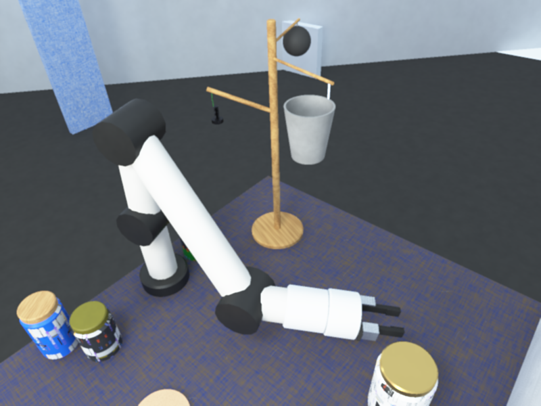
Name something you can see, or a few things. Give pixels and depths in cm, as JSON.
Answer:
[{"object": "ball", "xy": [297, 41], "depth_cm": 77.4}, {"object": "cup", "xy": [308, 129], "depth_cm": 59.0}, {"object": "jar", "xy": [404, 376], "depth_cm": 57.9}]

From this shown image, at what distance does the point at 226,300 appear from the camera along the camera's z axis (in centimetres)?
66.9

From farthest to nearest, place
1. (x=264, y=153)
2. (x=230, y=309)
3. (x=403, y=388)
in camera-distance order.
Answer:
(x=264, y=153) → (x=230, y=309) → (x=403, y=388)

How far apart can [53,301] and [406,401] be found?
1.980 feet

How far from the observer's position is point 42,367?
2.461ft

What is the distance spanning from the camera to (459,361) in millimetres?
731

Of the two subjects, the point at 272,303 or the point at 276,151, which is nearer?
the point at 272,303

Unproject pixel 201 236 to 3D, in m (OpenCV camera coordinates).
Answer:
(-0.113, 0.055, 0.662)

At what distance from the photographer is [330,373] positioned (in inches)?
28.44

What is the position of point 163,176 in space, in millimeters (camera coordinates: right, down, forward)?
(-173, -42, 647)

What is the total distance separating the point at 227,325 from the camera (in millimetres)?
702

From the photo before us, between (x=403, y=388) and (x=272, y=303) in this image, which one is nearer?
(x=403, y=388)

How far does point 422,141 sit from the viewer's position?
2764 millimetres

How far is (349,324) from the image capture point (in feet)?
2.19

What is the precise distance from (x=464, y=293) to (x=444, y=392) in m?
0.24

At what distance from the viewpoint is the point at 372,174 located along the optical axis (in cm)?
248.5

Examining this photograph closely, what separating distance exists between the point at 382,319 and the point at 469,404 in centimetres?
20.1

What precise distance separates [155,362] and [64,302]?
127.1 centimetres
